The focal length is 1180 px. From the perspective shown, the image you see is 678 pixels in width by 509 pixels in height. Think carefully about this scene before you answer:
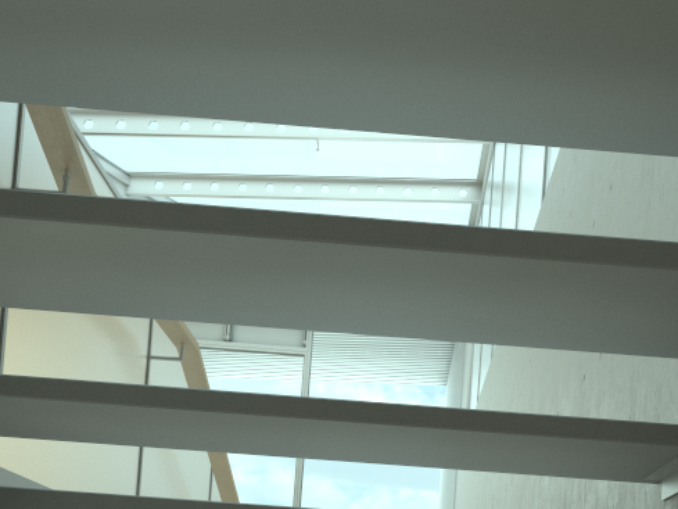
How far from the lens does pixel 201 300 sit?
202cm

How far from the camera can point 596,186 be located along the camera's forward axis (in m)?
4.01

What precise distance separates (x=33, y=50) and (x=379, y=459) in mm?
1187

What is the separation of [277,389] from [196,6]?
13392 millimetres

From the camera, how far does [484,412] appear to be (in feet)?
6.86

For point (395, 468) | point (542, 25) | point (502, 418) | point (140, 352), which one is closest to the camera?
point (542, 25)

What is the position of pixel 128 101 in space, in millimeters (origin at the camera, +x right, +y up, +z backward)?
(-278, 190, -1723)

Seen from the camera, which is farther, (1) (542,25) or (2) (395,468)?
(2) (395,468)

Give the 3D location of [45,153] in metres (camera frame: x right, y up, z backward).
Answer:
(-0.69, 0.22, -3.02)

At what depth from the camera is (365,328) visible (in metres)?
2.10

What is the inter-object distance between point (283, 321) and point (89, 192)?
1.17 metres

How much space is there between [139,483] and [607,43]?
3.24m

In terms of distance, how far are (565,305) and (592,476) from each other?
2.45 feet

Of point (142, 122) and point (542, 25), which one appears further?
point (142, 122)

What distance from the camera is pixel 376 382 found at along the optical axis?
14679 mm

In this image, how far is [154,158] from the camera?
13.3 m

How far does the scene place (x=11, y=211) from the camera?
1722 mm

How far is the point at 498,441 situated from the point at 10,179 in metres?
1.45

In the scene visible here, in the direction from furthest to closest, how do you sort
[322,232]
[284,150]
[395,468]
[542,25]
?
[395,468] > [284,150] > [322,232] > [542,25]

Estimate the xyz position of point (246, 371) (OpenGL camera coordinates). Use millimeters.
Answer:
(-1147, -1416, -14794)

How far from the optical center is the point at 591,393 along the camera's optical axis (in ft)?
11.9

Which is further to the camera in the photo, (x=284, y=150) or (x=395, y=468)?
(x=395, y=468)

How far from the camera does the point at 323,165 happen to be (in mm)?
13267
